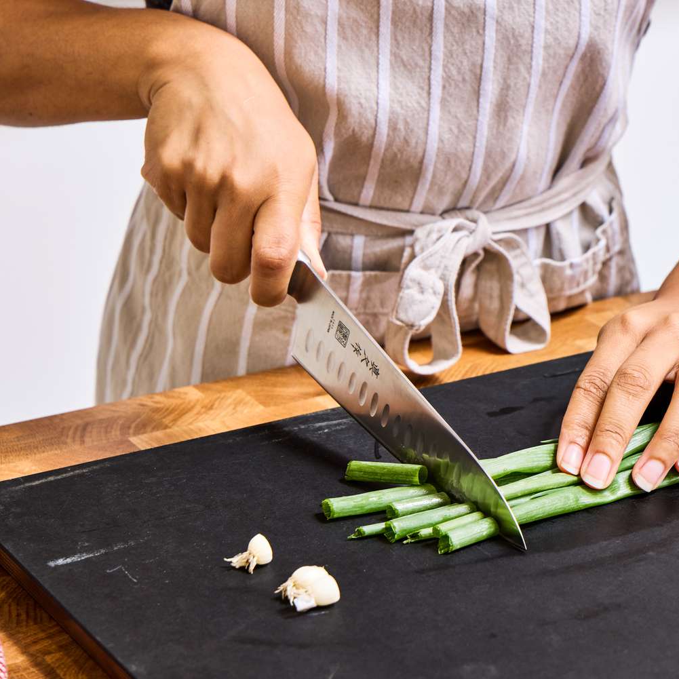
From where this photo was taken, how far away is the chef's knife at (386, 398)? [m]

0.883 m.

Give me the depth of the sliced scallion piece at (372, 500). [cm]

84.7 cm.

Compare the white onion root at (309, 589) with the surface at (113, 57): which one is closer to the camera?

The white onion root at (309, 589).

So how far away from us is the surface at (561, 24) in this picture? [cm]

102.3 cm.

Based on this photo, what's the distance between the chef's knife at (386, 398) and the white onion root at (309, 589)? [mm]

141 mm.

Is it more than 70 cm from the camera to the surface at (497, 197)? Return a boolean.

True

